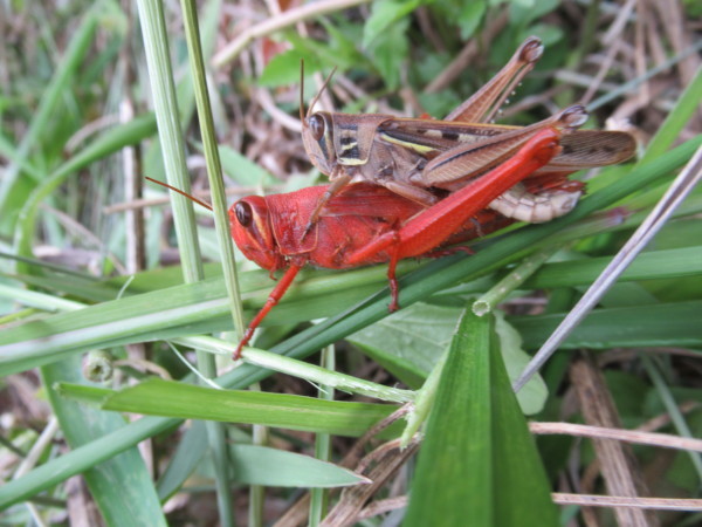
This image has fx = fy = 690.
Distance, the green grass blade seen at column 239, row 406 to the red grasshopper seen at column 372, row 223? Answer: 3.8 cm.
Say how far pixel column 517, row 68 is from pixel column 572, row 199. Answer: 2.9 cm.
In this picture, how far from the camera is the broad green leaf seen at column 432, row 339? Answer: 10.5 cm.
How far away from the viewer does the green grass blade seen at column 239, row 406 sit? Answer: 8.6 cm.
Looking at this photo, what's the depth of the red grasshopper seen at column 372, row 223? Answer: 11.0 cm.
